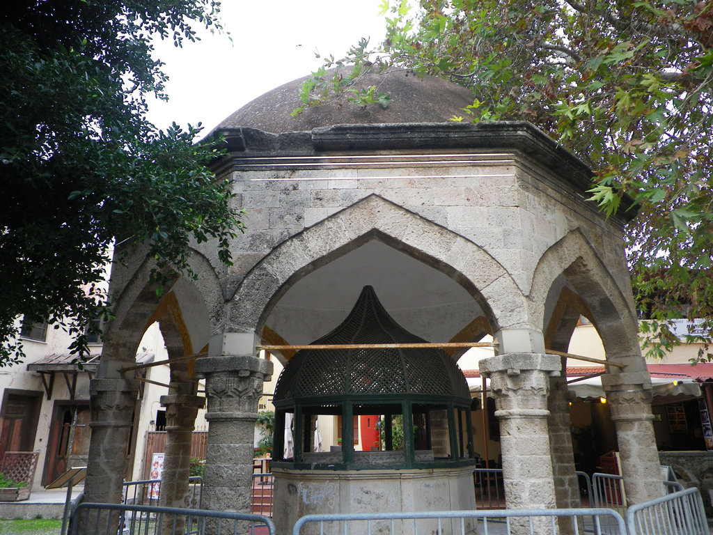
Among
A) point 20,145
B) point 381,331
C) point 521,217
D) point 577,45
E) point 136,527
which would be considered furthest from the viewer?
point 136,527

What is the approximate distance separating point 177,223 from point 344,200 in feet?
5.60

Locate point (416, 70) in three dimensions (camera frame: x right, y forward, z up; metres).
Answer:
(0.69, 6.21, 2.26)

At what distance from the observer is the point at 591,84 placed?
4.77 m

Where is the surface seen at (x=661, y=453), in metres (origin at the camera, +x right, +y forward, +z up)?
(4.81, 8.53, -2.94)

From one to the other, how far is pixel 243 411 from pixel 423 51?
16.5 feet

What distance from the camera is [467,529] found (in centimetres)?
553

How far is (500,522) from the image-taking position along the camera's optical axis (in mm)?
7215

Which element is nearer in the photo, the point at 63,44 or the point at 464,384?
the point at 63,44

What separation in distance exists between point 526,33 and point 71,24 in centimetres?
529

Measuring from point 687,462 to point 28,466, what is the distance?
12.6 meters

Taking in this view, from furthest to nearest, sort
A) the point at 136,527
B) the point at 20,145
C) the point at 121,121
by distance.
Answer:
the point at 136,527, the point at 121,121, the point at 20,145

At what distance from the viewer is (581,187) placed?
594 centimetres

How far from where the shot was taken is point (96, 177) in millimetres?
3639

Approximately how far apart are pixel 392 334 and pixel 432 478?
1.55 m

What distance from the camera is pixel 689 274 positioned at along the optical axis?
7617mm

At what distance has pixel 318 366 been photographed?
5.75 m

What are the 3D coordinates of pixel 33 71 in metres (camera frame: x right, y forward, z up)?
(-2.04, 3.42, 1.24)

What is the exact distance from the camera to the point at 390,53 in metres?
6.45

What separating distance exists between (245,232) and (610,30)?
5.91 meters

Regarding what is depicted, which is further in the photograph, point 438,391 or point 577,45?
point 577,45

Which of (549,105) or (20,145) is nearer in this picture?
(20,145)

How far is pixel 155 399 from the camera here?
1437cm
